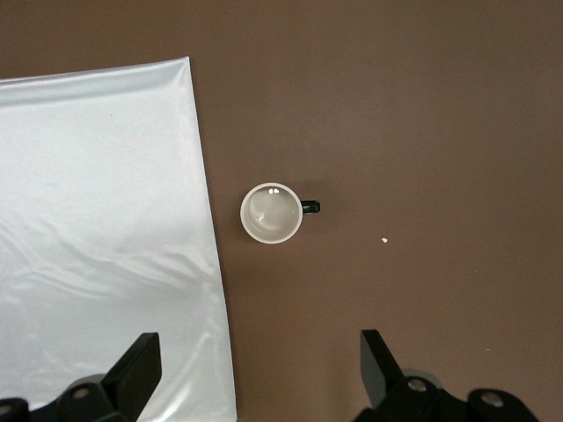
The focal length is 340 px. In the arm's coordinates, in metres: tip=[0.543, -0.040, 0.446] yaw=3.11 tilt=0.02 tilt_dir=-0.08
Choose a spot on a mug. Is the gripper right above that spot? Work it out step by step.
Mug: pixel (273, 213)
Spot straight below the gripper: (280, 217)
Gap right in the picture ≈ -0.013 m
Gap up in the picture ≈ 0.008 m
Picture right, in the arm's axes = (cos(yaw), sin(yaw)) = (cos(3.11), sin(3.11)) = (-1.000, 0.032)
Picture up, in the arm's axes = (-sin(yaw), cos(yaw)) = (-0.032, -1.000)
Move = gap right * picture right + gap up * picture up = -0.013 * (-1.000, 0.032) + 0.008 * (-0.032, -1.000) = (0.013, -0.008) m
New position = tip + move = (0.543, -0.040) + (0.013, -0.008) = (0.556, -0.048) m
Length of the move = sqrt(0.013^2 + (-0.008)^2) = 0.015 m
Lined up (within 0.02 m)? 0.015 < 0.02, so yes
